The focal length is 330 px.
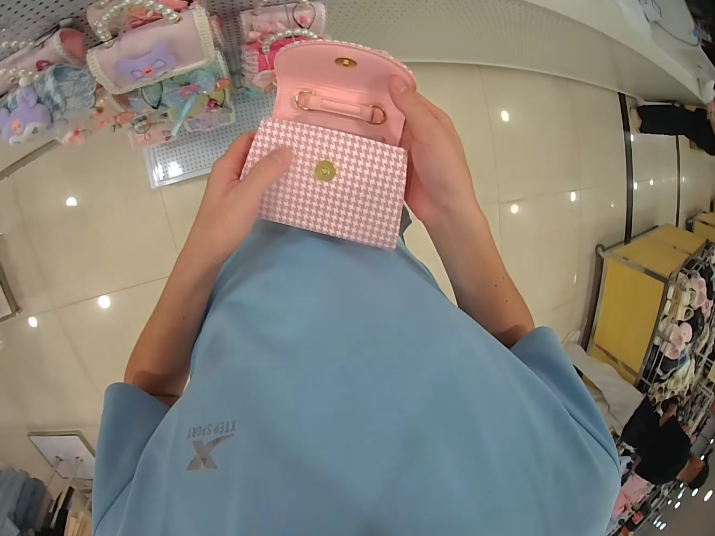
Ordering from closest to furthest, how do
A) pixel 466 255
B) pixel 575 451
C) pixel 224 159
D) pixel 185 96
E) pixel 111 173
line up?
1. pixel 575 451
2. pixel 224 159
3. pixel 466 255
4. pixel 185 96
5. pixel 111 173

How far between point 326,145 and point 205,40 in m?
0.214

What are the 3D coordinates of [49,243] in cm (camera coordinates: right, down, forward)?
(-148.5, -14.0, 108.2)

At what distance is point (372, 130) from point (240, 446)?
0.280m

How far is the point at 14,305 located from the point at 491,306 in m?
2.122

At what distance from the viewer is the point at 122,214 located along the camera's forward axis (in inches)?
43.94

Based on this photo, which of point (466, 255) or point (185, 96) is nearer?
point (466, 255)

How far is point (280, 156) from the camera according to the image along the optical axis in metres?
0.255

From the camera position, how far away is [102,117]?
41.1 cm

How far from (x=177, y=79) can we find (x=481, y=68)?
1599mm

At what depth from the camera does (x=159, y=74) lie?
28.3cm

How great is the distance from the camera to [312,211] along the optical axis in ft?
0.933

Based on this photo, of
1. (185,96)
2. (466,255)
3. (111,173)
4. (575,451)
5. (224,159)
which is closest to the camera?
(575,451)

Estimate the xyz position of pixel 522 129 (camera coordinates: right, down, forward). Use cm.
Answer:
(96.0, -77.4, 158.2)

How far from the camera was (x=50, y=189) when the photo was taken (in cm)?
101.0

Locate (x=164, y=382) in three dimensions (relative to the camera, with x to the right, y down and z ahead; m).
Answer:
(-0.211, 0.129, 0.305)

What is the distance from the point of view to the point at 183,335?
11.91 inches

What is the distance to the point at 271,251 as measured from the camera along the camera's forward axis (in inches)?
12.77

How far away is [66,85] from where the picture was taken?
0.780 ft

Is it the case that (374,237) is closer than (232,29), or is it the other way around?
(374,237)

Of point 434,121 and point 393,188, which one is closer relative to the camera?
point 434,121

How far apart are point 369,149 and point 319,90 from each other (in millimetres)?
78

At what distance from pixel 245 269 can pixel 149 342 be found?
0.137 metres
